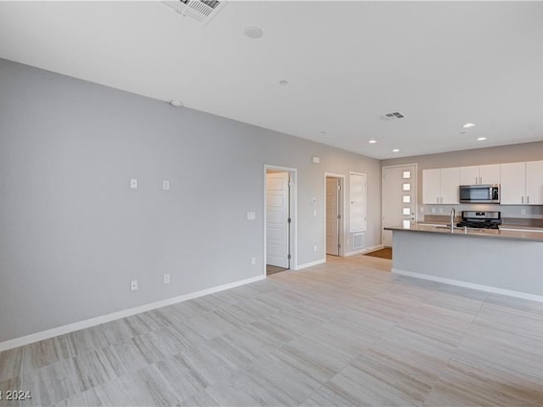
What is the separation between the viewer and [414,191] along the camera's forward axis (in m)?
7.59

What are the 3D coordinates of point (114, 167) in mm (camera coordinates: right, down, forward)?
(-1902, -443, 3389)

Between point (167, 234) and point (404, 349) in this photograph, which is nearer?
point (404, 349)

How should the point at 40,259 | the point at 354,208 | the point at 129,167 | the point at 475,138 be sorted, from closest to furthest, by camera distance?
the point at 40,259 < the point at 129,167 < the point at 475,138 < the point at 354,208

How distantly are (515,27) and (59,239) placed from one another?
4.64 metres

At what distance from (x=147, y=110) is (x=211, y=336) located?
9.59 ft

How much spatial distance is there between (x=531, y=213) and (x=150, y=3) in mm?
7828

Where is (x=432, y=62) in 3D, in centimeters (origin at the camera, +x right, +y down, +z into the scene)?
(156, -137, 256)

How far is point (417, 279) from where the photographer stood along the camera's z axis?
4.90 meters

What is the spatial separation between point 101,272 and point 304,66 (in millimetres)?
3251

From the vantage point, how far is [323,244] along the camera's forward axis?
6.35 m

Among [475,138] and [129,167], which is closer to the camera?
[129,167]

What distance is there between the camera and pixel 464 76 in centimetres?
282

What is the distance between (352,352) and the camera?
256cm

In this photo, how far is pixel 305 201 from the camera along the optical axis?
586 centimetres

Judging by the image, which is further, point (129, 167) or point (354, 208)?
point (354, 208)

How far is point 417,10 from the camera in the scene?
1.86 m

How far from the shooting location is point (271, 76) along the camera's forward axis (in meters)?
2.95

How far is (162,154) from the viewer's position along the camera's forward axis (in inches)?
149

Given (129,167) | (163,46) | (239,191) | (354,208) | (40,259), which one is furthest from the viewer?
(354,208)

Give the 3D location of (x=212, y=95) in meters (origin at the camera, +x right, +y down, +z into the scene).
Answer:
(-0.76, -1.40, 3.54)

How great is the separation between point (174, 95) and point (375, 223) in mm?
6696

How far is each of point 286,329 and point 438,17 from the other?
3.18 metres
